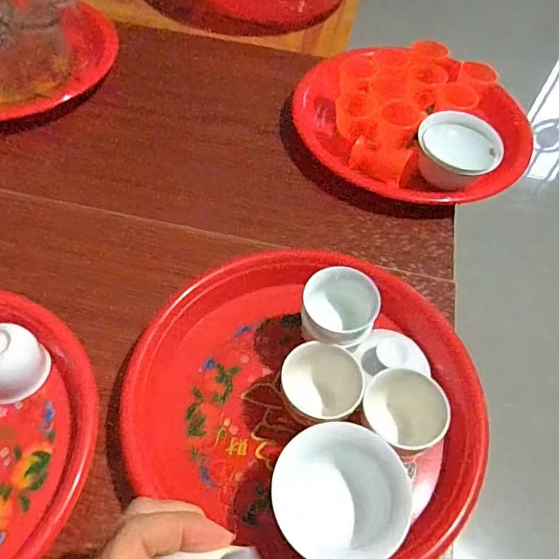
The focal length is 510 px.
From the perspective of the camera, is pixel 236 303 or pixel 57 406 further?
pixel 236 303

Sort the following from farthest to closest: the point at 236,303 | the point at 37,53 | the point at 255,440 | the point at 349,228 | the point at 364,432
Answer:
the point at 37,53 > the point at 349,228 > the point at 236,303 > the point at 255,440 > the point at 364,432

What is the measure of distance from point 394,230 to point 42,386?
34.1cm

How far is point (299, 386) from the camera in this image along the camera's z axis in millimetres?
362

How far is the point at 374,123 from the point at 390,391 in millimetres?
280

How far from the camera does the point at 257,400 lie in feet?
1.28

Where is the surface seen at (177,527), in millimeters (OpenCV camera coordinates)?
(-45, 110, 226)

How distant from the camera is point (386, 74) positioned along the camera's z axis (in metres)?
0.55

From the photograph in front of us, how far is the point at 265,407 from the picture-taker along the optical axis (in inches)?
15.29

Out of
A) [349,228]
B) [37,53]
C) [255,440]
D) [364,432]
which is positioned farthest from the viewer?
[37,53]

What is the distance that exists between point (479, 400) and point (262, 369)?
0.16 metres

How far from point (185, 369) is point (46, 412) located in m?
0.10

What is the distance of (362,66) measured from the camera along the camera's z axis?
0.56 m

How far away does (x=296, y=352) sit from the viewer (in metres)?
0.36

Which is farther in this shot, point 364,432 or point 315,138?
point 315,138

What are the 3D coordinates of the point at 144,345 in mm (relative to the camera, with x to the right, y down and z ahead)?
(-102, 49, 385)

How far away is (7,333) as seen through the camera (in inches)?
14.43

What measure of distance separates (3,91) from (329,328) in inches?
18.60

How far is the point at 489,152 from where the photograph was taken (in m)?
0.50

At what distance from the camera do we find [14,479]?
1.149 feet

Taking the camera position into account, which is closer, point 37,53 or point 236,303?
point 236,303

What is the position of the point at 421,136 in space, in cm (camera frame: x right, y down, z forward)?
(13.9, -14.0, 50.3)

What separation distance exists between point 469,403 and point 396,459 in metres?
0.09
